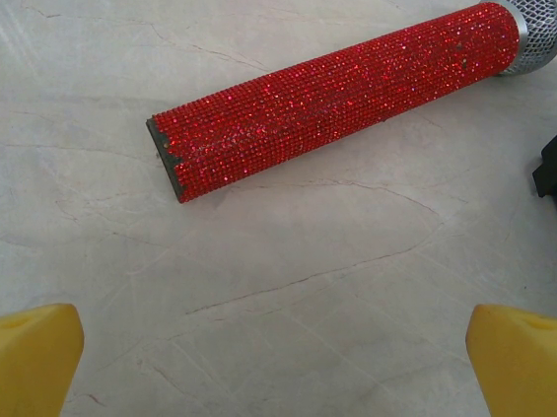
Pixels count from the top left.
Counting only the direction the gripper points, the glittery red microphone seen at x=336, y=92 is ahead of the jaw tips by 9.7 centimetres.
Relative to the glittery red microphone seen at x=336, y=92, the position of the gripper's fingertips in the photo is lower.
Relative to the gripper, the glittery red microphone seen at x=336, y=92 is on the right.
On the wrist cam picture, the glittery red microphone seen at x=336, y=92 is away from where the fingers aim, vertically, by 3.4 centimetres up.
